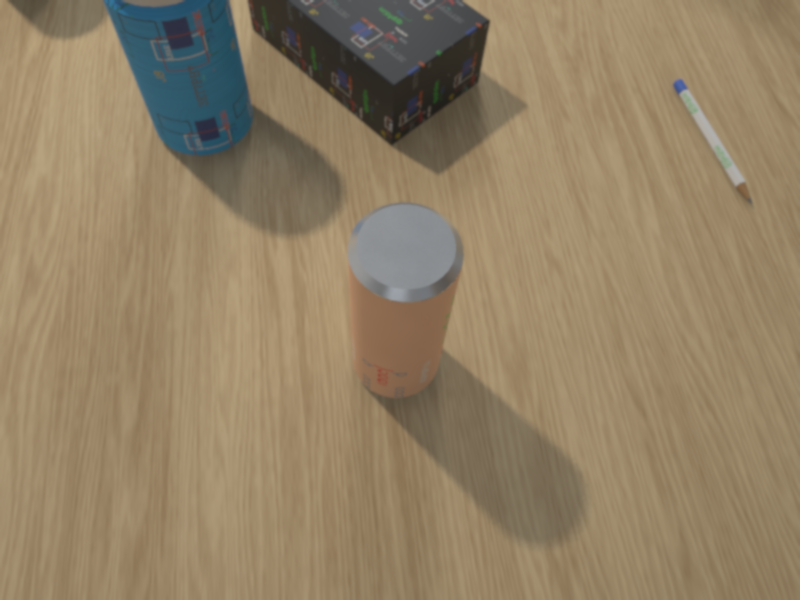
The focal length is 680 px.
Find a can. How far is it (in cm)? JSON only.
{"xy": [401, 295], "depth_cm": 29.7}
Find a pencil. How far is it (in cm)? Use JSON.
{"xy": [712, 138], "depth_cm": 51.1}
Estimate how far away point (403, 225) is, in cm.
31.1
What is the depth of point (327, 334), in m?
0.431
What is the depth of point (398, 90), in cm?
45.8
